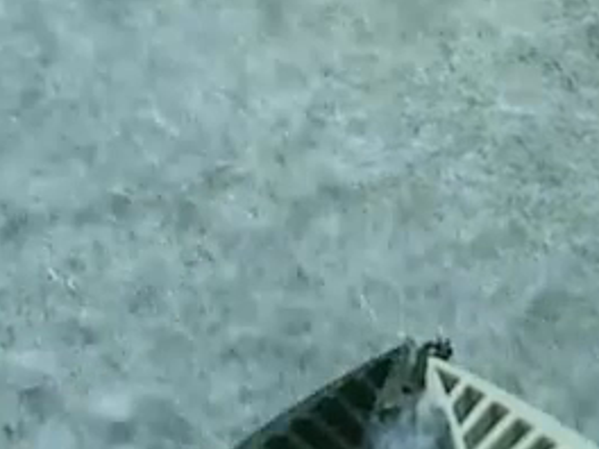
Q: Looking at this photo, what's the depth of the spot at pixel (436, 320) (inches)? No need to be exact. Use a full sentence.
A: The camera sees the spot at pixel (436, 320) at a depth of 6 inches.
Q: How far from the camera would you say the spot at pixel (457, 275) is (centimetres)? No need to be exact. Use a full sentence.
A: The camera is separated from the spot at pixel (457, 275) by 16 centimetres.
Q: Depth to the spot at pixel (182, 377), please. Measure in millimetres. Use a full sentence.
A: The spot at pixel (182, 377) appears at a camera distance of 166 millimetres.
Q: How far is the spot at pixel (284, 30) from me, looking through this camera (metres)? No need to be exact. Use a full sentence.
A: From the viewpoint of this photo, the spot at pixel (284, 30) is 0.18 metres away.
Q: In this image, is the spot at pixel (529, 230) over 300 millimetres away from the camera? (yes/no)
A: no
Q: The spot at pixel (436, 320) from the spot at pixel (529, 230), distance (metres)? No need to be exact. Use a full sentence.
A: The spot at pixel (436, 320) and the spot at pixel (529, 230) sit about 0.02 metres from each other.
